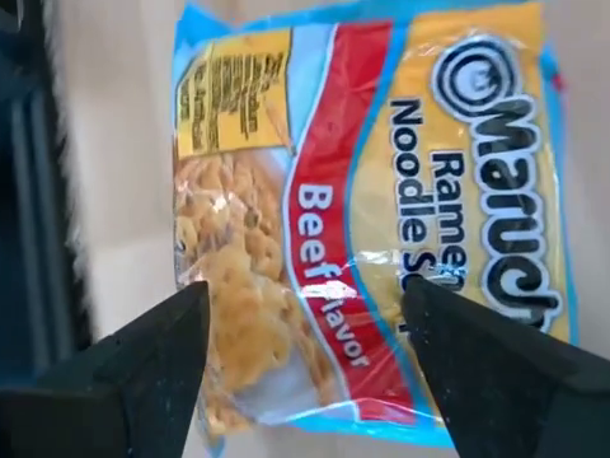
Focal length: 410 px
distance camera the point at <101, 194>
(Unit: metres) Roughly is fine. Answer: Around 0.17 m.
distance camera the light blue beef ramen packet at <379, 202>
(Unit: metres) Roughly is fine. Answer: Around 0.10 m.
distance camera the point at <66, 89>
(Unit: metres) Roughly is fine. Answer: Around 0.19 m.
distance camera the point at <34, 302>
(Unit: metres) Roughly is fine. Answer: Around 0.17 m.
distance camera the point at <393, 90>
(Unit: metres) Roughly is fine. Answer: Around 0.10 m.
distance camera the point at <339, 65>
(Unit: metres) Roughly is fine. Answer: Around 0.10 m.
